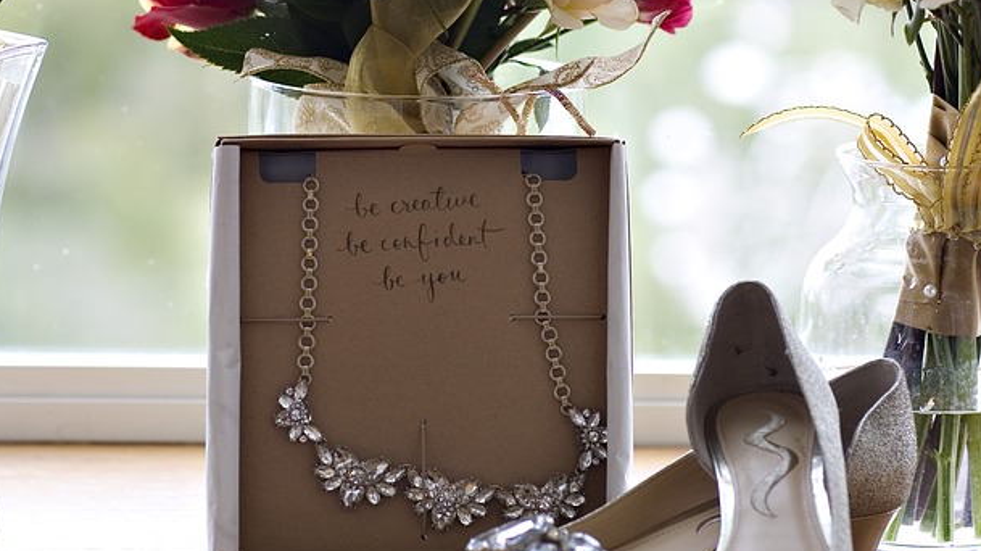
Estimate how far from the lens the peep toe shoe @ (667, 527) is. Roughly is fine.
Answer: Close to 1.2 meters.
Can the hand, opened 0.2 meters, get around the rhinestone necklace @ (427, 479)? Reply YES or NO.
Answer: YES
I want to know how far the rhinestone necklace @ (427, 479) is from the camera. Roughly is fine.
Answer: About 1.2 meters.
